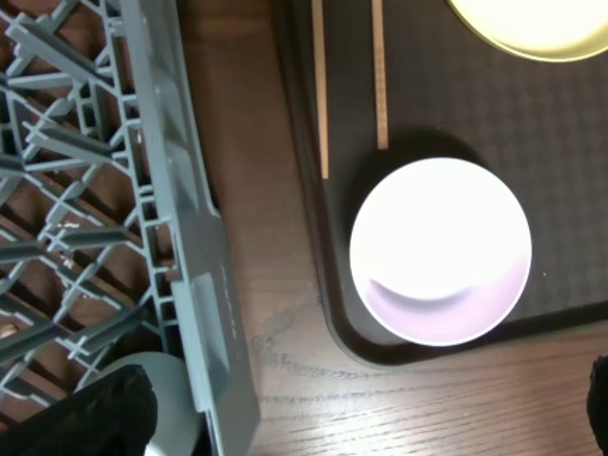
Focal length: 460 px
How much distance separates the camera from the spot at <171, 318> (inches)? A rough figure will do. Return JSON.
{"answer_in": 13}
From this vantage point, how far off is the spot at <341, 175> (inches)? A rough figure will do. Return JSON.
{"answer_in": 13}
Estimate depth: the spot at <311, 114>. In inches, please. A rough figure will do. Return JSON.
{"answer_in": 13}
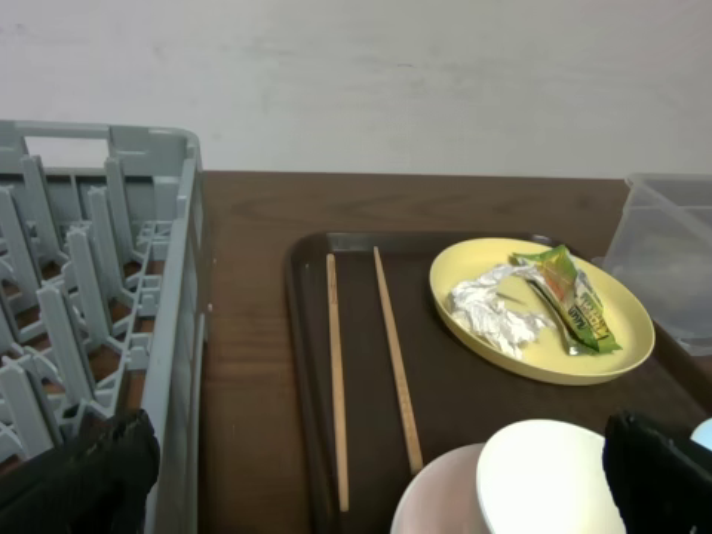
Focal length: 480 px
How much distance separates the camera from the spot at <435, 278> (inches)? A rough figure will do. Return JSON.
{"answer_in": 16}
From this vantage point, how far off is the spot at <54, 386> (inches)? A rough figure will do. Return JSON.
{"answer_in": 11}
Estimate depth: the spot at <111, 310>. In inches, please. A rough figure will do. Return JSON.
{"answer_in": 14}
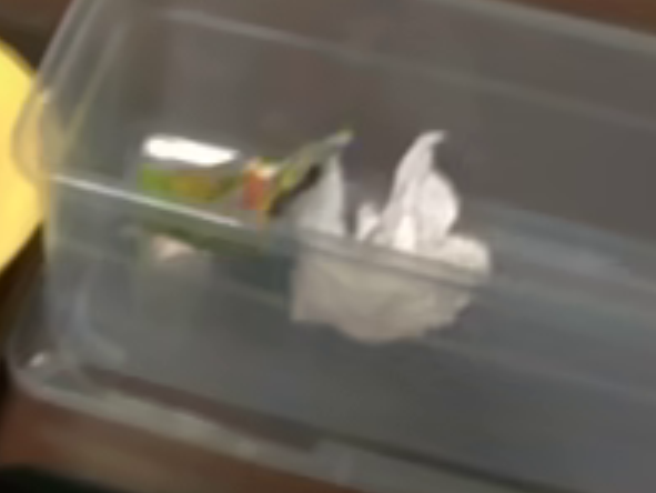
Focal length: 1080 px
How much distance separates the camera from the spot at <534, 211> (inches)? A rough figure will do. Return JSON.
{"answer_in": 17}
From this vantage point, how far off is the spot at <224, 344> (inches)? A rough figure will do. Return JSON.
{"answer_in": 14}
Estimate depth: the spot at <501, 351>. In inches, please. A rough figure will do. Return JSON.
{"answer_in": 13}
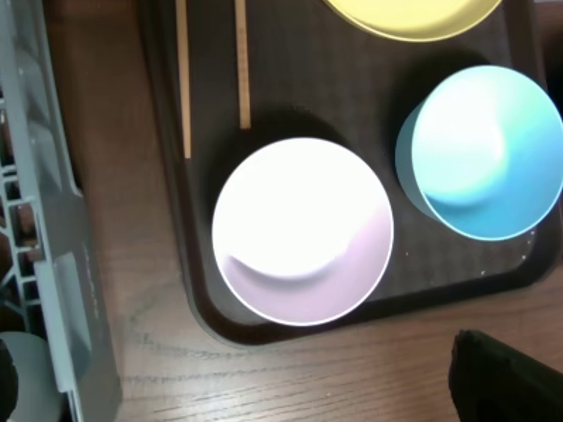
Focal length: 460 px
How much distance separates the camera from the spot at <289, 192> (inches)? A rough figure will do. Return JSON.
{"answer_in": 13}
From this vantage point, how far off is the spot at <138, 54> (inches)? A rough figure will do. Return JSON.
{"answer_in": 12}
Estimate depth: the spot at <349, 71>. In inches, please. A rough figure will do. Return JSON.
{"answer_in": 14}
